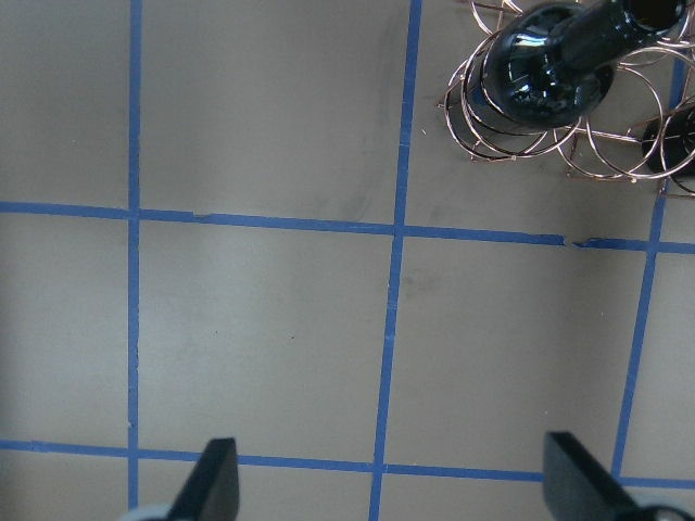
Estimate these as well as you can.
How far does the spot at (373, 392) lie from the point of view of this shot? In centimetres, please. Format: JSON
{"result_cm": 49.2}
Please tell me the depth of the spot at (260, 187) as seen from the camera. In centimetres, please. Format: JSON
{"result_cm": 46.0}
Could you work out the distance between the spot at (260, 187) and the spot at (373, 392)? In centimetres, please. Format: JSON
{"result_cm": 22.5}
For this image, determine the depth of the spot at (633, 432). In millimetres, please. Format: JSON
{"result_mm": 498}
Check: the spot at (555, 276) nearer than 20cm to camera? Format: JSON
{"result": false}
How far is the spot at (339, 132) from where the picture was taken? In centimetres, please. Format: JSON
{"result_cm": 45.2}
